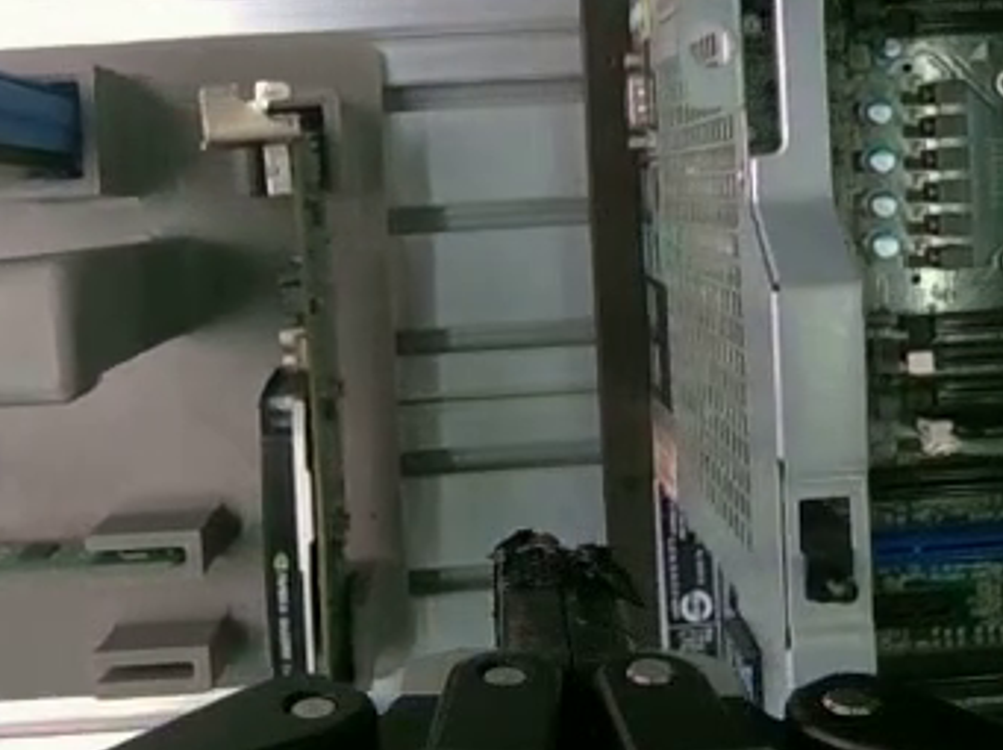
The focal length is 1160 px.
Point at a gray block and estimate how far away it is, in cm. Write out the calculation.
Pixel: (27, 330)
Opposite edges: (61, 255), (78, 395)
Size in pixels = sqrt((78 - 61)^2 + (395 - 255)^2) = 141 px
Physical size: about 2.9 cm
Distance from the camera = focal length * physical size / size in pixels = 1160 * 2.9 / 141 = 23.9 cm
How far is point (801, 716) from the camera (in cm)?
10.2
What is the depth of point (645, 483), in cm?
36.7
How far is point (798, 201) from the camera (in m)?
0.226
